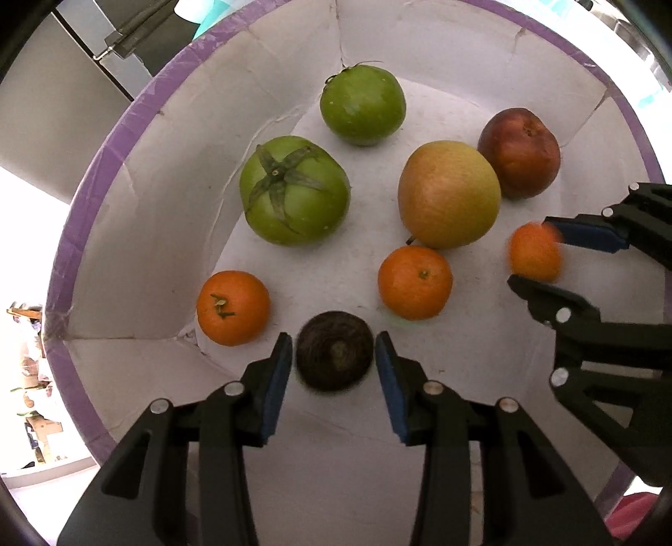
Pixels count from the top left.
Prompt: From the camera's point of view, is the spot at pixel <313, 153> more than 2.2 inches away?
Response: Yes.

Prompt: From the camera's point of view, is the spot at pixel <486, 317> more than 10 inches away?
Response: No.

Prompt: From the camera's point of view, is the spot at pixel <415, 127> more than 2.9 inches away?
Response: Yes.

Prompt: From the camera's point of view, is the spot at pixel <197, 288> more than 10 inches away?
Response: No.

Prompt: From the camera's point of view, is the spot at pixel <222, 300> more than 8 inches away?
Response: No.

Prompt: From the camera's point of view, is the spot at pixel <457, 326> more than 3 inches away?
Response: Yes.

